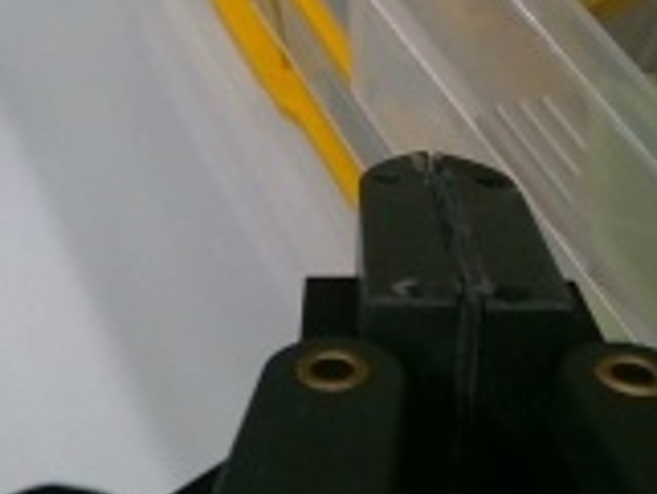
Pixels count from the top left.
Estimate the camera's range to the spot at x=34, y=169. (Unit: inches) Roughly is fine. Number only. 17
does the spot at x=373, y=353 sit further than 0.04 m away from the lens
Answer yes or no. Yes.
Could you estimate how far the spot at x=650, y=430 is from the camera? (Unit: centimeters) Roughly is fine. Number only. 7
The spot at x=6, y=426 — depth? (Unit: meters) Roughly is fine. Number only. 0.38
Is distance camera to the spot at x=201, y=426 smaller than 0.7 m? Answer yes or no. Yes.
